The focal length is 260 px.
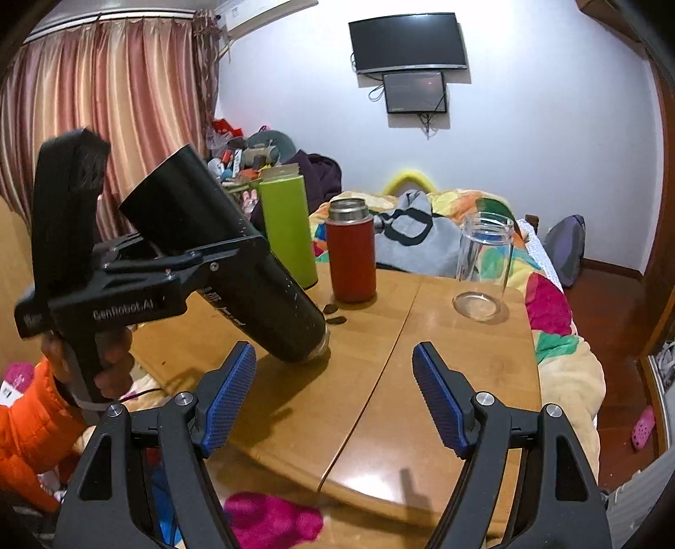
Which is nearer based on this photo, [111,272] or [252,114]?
[111,272]

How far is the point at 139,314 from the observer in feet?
0.304

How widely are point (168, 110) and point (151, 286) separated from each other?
2202mm

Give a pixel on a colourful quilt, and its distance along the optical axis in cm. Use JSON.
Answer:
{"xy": [553, 304], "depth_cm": 39.6}

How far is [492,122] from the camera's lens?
119.3cm

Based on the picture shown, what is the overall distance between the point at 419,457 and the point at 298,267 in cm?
28.9

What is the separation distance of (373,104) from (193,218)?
1816 millimetres

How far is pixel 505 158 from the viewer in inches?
50.33

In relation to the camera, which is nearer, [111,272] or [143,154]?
[111,272]

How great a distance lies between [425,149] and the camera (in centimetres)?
150.6

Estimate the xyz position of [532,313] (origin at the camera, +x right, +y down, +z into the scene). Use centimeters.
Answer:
(40.4, 6.5, 40.8)

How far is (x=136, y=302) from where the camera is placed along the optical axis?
0.297 ft

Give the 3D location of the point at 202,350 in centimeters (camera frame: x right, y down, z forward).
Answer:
(-15.6, 8.4, 28.0)

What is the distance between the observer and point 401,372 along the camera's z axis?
228mm

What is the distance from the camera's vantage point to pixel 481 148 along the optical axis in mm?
1325

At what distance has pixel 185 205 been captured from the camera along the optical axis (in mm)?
124

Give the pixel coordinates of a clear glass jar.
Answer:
[485, 266]

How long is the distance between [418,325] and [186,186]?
0.869ft

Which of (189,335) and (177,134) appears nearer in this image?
(189,335)

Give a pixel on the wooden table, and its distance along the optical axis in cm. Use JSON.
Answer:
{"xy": [380, 359], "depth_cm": 24.6}

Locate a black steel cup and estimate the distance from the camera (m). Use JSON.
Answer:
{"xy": [281, 314], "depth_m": 0.193}

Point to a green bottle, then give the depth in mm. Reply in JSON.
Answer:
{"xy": [289, 228], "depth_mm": 350}

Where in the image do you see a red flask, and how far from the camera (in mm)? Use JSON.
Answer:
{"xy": [352, 254], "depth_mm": 311}
